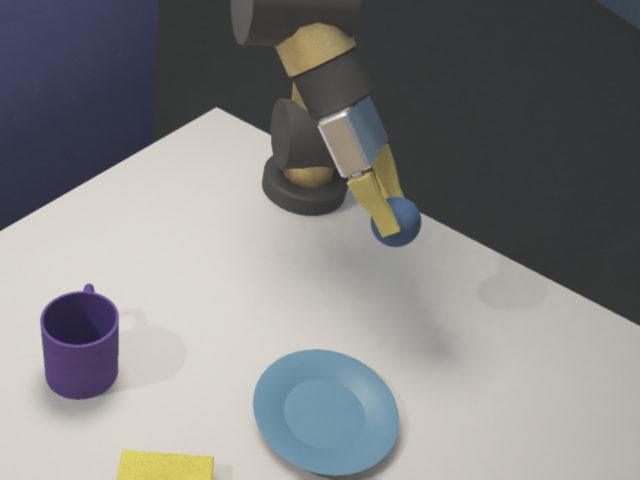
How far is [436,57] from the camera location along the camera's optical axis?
3.228m

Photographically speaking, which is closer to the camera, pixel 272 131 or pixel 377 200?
pixel 377 200

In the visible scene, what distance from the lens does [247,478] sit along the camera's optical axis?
28.58 inches

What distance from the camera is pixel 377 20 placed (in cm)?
341.2

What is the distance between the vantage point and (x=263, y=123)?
2.543 m

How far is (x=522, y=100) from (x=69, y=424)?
2.712m

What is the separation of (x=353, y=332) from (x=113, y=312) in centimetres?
30.4

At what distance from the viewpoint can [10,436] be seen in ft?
2.333

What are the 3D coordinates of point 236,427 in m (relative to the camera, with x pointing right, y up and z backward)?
(-0.090, -0.202, -0.768)

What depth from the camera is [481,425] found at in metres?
0.833

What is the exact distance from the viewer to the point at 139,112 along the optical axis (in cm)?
130.7

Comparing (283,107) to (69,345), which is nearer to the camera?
(69,345)

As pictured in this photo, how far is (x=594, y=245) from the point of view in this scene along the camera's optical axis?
93.31 inches

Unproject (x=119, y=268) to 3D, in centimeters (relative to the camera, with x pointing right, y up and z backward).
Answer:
(-25.6, -3.6, -91.0)

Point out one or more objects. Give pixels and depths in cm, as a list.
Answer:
- ball (404, 221): 77.1 cm

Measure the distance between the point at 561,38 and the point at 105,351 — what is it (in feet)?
11.477

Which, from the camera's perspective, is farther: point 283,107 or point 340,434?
point 283,107

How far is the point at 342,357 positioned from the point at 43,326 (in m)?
0.337
